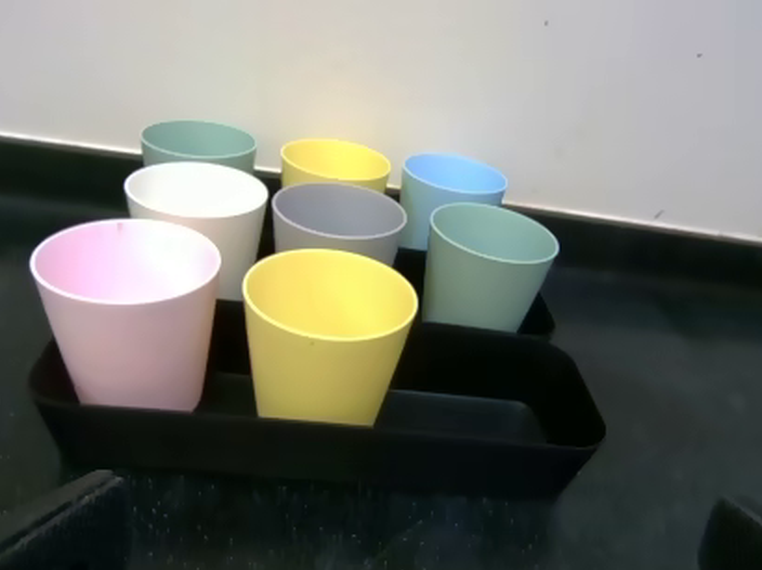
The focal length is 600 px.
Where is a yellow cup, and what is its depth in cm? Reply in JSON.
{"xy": [329, 299], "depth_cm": 29.9}
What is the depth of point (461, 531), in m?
0.283
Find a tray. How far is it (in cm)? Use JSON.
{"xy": [502, 392], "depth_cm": 35.8}
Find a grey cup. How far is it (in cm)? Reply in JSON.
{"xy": [337, 216], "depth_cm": 37.6}
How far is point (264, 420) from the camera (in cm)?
26.3
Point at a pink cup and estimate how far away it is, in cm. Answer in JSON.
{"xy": [123, 272], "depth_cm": 28.8}
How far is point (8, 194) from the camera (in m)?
0.467
